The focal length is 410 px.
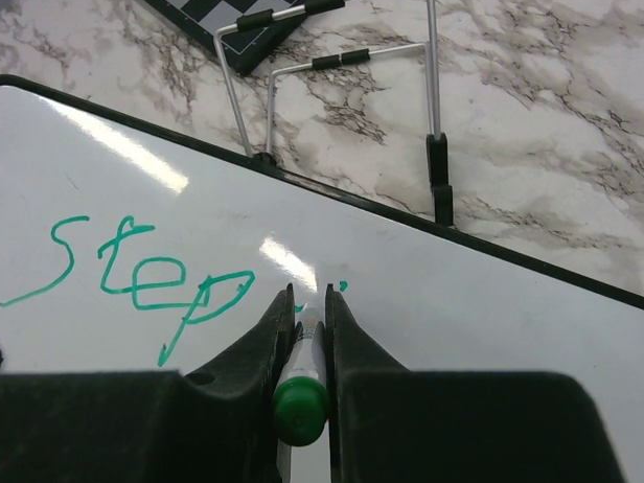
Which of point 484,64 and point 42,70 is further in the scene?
point 42,70

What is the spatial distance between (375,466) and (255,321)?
0.574 ft

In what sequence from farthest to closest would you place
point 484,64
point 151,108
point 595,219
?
point 151,108
point 484,64
point 595,219

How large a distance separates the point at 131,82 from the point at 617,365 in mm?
493

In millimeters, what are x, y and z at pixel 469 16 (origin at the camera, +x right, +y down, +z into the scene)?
(136, -208, 375)

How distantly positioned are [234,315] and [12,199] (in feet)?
0.45

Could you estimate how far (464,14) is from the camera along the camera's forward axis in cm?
37.6

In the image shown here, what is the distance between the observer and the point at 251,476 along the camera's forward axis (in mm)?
65

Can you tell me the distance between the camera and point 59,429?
0.03m

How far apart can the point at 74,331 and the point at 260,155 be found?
0.19m

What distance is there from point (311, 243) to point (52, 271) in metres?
0.14

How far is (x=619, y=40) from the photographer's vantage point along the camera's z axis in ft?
1.09

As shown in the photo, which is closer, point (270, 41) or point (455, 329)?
point (455, 329)

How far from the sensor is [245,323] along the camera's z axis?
20.4 centimetres

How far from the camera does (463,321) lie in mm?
189

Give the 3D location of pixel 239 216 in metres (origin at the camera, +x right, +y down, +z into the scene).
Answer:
(-0.041, -0.012, 0.206)

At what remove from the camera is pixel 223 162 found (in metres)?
0.21

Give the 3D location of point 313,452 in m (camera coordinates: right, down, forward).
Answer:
(-0.004, 0.101, 0.195)

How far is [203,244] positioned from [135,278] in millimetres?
41

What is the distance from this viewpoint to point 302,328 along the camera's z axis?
12.3cm

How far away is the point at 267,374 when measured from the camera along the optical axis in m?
0.08

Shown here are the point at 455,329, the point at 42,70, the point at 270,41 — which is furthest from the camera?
the point at 42,70
